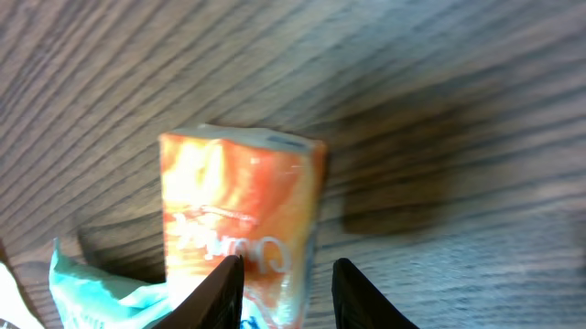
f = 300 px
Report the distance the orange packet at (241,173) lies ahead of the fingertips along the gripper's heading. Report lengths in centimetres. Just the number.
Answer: 0.6
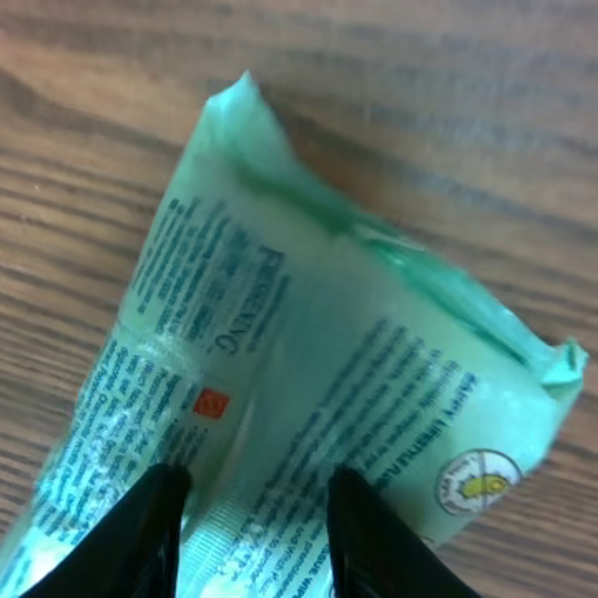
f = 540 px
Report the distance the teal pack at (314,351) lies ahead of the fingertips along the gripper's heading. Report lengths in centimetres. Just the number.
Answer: 0.6
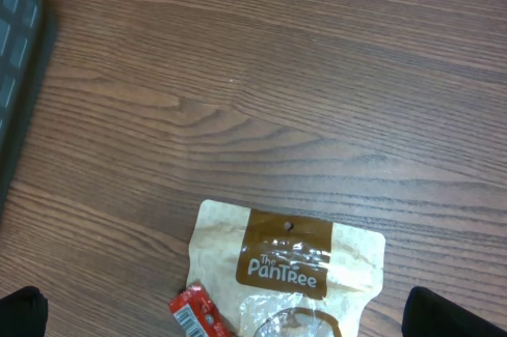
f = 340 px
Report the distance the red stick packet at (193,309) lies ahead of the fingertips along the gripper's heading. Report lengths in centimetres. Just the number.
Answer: 13.5
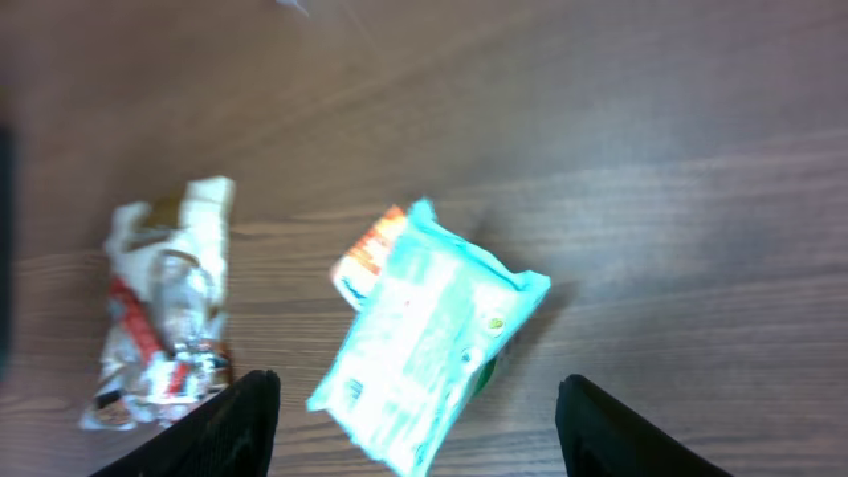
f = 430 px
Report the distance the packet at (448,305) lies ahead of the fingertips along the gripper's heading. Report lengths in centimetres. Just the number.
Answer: 9.8
